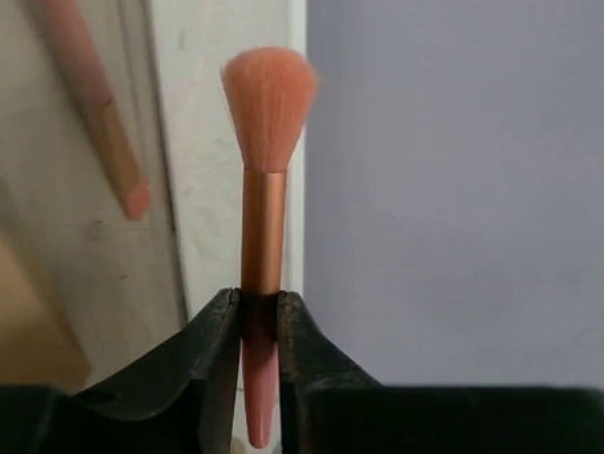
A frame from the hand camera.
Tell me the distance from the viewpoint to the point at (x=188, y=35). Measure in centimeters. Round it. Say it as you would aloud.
Twenty-two centimetres.

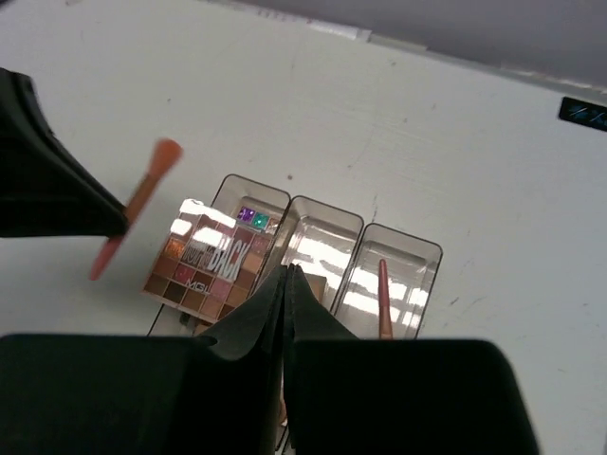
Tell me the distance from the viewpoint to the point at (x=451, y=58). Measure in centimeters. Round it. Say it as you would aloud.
Forty-eight centimetres.

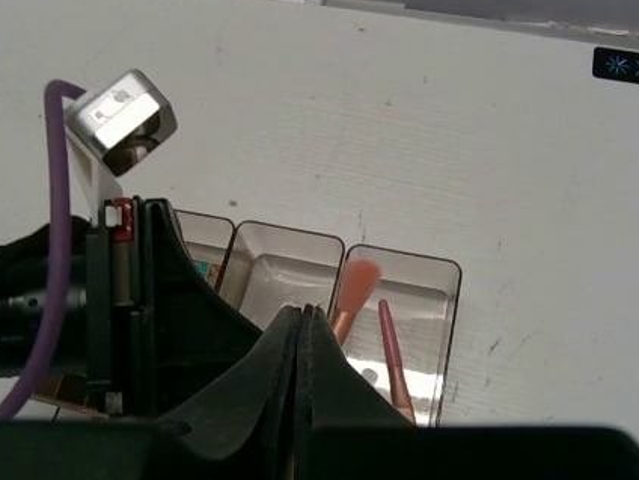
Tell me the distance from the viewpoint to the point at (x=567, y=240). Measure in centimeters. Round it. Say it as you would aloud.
Forty-six centimetres.

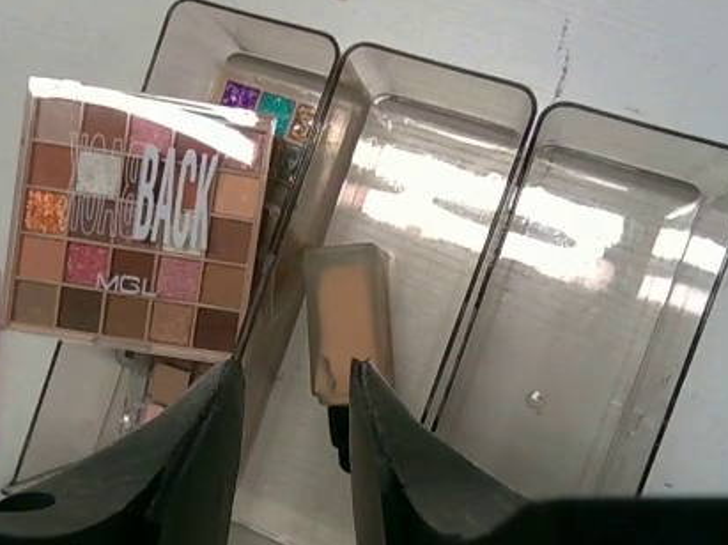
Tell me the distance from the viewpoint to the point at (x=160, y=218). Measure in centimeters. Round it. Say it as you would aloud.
Twenty-eight centimetres.

